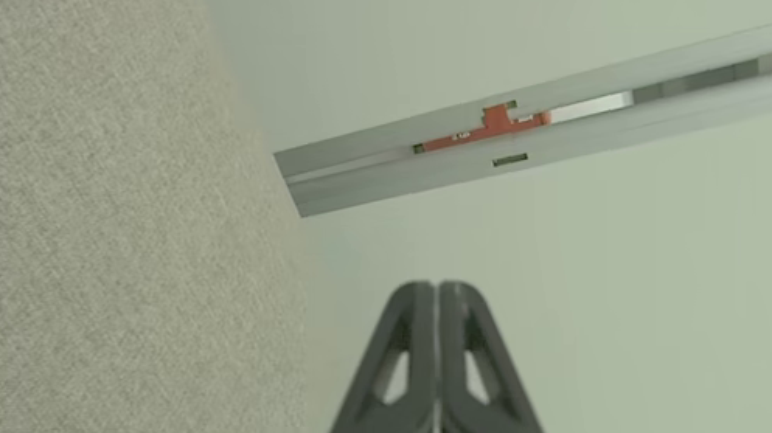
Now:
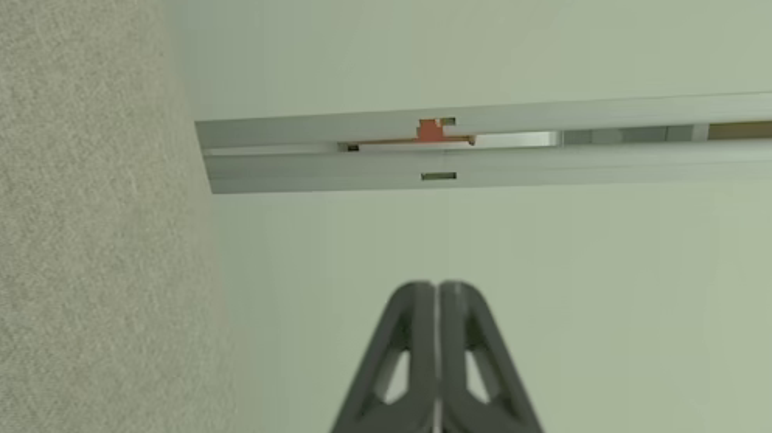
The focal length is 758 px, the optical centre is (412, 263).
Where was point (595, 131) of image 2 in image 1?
[663, 84]
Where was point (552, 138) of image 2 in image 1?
[622, 100]
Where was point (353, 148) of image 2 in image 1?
[426, 148]
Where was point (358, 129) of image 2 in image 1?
[427, 129]
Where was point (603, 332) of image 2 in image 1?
[704, 285]
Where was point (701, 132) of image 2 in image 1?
[767, 64]
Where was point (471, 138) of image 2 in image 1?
[541, 117]
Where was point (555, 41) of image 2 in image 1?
[599, 4]
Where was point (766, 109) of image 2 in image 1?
out of view
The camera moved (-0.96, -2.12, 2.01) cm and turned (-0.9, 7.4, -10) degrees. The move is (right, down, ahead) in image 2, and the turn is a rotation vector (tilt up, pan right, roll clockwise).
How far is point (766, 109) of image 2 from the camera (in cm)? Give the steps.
Match in image 1: out of view, so can't triangulate
Depth by eye: about 71.3 cm
